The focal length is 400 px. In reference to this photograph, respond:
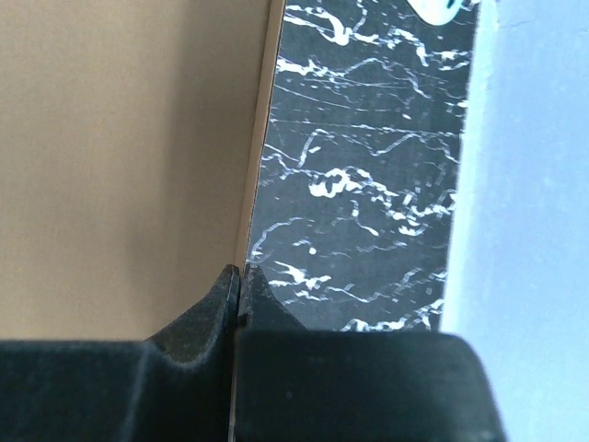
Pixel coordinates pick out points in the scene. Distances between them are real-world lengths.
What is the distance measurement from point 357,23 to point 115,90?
0.735 feet

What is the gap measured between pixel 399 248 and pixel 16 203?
1.141ft

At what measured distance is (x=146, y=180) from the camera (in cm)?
23.3

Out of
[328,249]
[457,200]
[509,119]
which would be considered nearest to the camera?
[328,249]

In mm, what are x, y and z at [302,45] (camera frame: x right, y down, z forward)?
(6, -141, 323)

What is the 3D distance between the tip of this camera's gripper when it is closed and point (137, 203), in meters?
0.117

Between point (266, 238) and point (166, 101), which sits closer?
point (166, 101)

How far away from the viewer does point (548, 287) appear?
0.419 meters

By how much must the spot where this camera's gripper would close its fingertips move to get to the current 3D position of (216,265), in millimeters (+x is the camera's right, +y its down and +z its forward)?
(-30, 9, 104)

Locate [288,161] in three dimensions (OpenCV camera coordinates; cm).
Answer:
(-0.6, -5.0, 33.6)

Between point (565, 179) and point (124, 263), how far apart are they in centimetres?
40.4

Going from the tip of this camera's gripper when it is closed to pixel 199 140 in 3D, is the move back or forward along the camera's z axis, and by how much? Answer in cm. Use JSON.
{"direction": "forward", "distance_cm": 9.4}

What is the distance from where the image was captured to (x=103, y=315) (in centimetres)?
23.6

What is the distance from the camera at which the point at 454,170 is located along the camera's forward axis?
455 mm

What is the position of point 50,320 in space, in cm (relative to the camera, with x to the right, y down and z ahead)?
(-14.8, 6.0, 22.8)

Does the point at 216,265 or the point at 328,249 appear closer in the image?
the point at 216,265

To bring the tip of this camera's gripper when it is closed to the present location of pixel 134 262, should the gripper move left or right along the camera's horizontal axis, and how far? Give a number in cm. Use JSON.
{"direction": "left", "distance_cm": 7.8}

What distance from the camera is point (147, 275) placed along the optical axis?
0.788 feet

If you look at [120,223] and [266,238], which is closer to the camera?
[120,223]

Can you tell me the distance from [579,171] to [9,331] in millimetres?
480

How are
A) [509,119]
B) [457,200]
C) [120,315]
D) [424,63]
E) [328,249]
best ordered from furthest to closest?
1. [457,200]
2. [509,119]
3. [424,63]
4. [328,249]
5. [120,315]

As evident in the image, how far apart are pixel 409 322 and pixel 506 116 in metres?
0.246

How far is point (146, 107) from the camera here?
22.8 centimetres

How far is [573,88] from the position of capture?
39.2 centimetres

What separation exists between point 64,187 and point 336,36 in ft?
0.809

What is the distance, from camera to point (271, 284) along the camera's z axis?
349mm

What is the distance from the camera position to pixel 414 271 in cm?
45.1
